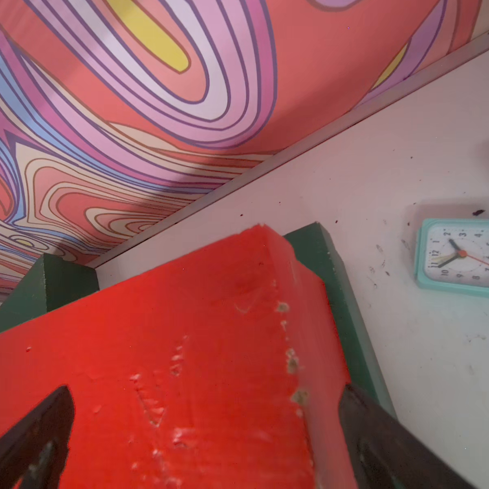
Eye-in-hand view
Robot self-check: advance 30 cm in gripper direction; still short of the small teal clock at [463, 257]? no
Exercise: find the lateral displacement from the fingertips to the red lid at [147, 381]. left by 3.0 cm
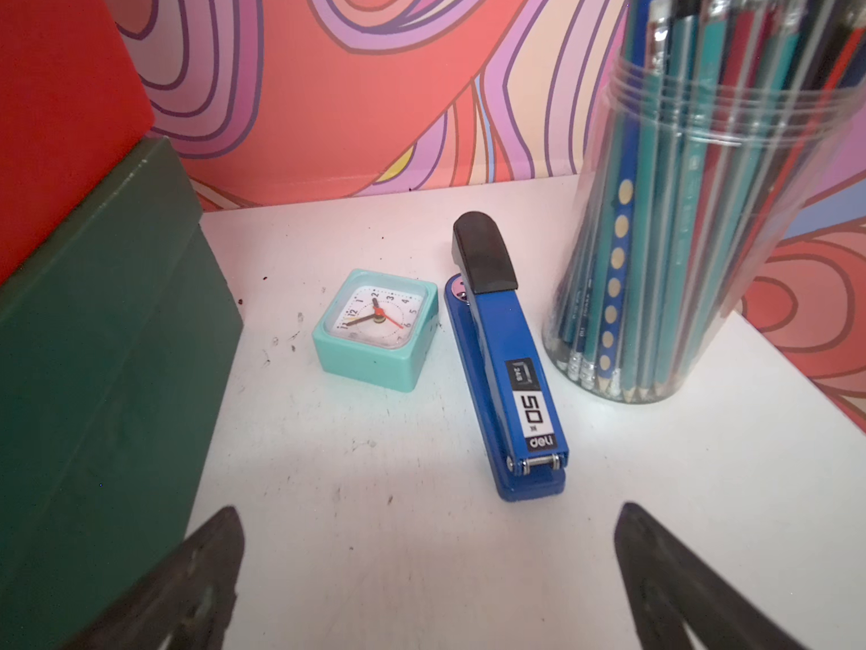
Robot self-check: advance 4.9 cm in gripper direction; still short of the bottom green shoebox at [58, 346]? no
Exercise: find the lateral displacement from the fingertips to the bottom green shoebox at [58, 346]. left by 10.8 cm
